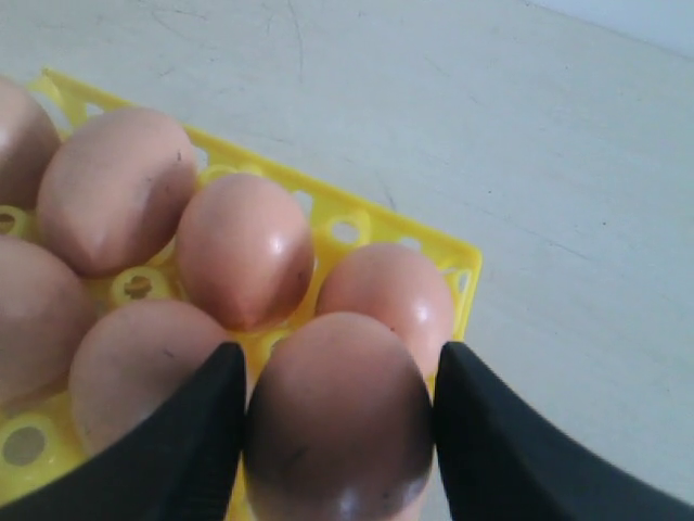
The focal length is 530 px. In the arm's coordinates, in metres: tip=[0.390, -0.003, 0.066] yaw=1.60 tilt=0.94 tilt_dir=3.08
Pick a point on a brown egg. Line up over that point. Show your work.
Brown egg: at (339, 424)
Spot straight below the gripper: (342, 379)
Gap right in the image ≈ -0.002 m
Gap up in the image ≈ -0.014 m
Image right, in the arm's axes = (cos(yaw), sin(yaw)) = (cos(1.60), sin(1.60)) = (-0.029, 1.000)
Image up, in the arm's axes = (-sin(yaw), cos(yaw)) = (-1.000, -0.029)
Move = gap right × image right + gap up × image up = -0.002 × (-0.029, 1.000) + (-0.014) × (-1.000, -0.029) = (0.014, -0.002) m
Target = tip + move = (0.390, -0.003) + (0.014, -0.002) = (0.404, -0.005) m
Distance to move = √(0.014² + (-0.002)²) = 0.014 m
Lined up already (within 0.02 m)? 0.014 < 0.02, so yes
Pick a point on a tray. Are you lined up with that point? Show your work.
Tray: at (461, 261)
Spot straight below the gripper: (342, 379)
Gap right in the image ≈ 0.057 m
Gap up in the image ≈ 0.071 m
Image right, in the arm's axes = (cos(yaw), sin(yaw)) = (cos(1.60), sin(1.60)) = (-0.029, 1.000)
Image up, in the arm's axes = (-sin(yaw), cos(yaw)) = (-1.000, -0.029)
Move = gap right × image right + gap up × image up = 0.057 × (-0.029, 1.000) + 0.071 × (-1.000, -0.029) = (-0.073, 0.055) m
Target = tip + move = (0.390, -0.003) + (-0.073, 0.055) = (0.317, 0.052) m
Distance to move = √((-0.073)² + 0.055²) = 0.091 m
Lined up (within 0.02 m)? 0.091 ≥ 0.02, so no
